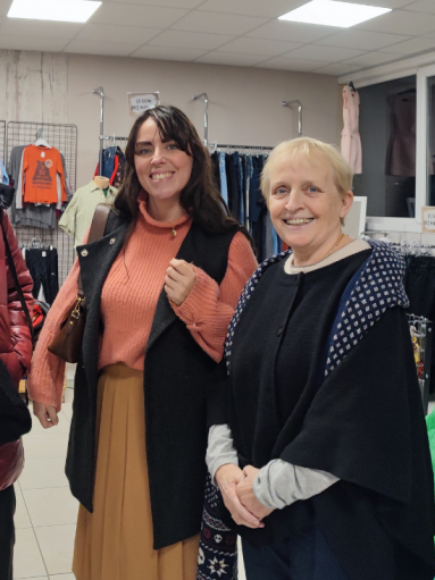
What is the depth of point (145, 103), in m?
6.410
